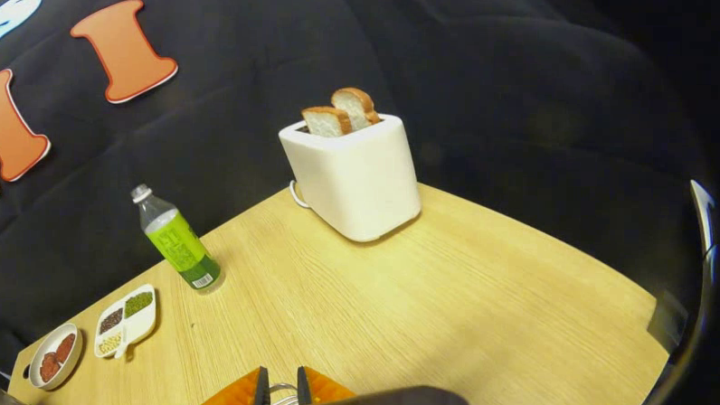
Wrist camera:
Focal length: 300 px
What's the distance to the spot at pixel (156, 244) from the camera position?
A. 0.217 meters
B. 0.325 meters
B. 0.325 meters

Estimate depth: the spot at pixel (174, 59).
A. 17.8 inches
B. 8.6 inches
A. 17.8 inches

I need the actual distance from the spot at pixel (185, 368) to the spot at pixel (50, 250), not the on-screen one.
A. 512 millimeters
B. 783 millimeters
A. 512 millimeters

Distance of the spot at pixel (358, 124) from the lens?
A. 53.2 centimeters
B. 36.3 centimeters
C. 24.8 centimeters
B. 36.3 centimeters

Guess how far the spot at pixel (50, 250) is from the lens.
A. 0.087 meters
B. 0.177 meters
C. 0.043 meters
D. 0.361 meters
D. 0.361 meters

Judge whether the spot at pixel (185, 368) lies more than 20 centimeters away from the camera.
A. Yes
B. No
A. Yes

